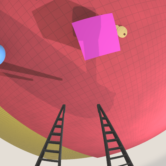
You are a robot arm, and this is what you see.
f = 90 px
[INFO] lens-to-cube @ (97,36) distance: 9.1 cm
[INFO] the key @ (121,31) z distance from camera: 12.5 cm
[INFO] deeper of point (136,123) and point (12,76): point (136,123)
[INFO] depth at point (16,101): 19.7 cm
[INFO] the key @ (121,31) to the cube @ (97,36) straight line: 6.6 cm
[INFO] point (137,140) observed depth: 48.8 cm
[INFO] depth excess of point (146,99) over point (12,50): 10.2 cm
